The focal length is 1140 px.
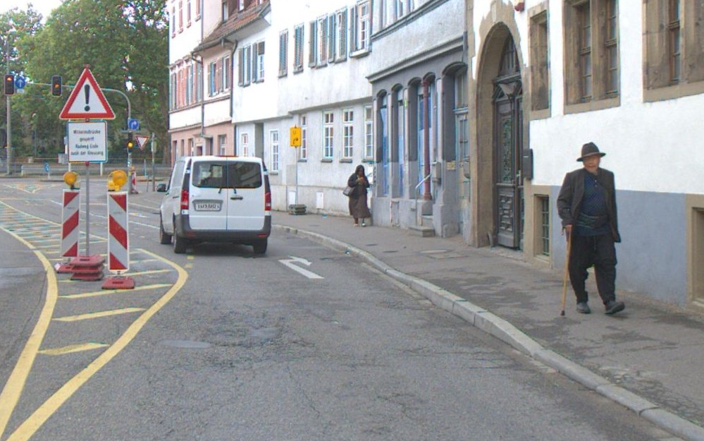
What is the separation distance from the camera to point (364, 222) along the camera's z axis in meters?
31.2

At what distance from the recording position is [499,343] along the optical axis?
11.4 meters

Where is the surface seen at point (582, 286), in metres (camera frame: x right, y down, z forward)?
(2.44, 0.66, 12.33)

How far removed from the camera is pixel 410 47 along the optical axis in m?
27.3

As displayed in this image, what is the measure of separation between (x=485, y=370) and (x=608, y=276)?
2952 mm

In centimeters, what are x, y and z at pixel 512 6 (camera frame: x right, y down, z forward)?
(259, -329, 1852)

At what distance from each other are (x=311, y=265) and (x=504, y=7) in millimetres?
5430

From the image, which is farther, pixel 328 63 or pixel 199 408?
pixel 328 63

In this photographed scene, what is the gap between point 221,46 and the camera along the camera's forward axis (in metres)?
50.9

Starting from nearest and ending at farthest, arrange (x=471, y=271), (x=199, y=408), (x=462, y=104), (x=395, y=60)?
(x=199, y=408) < (x=471, y=271) < (x=462, y=104) < (x=395, y=60)

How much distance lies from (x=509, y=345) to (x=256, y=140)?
3716cm

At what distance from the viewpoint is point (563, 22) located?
1594 centimetres

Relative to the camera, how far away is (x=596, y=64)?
1476 cm

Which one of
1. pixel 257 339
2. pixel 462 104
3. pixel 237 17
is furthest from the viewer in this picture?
pixel 237 17

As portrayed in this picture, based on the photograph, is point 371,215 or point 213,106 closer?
point 371,215

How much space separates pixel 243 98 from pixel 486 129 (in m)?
29.0

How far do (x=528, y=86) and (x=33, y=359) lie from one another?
10414 mm

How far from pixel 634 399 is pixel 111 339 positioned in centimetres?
502

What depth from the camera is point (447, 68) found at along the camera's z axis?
2384 centimetres

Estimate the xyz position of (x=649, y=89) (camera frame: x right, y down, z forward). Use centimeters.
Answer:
(333, -140, 1301)

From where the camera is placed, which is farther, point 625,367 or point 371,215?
point 371,215

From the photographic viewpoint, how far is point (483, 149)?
2096 centimetres

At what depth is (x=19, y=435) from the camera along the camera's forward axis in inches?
265
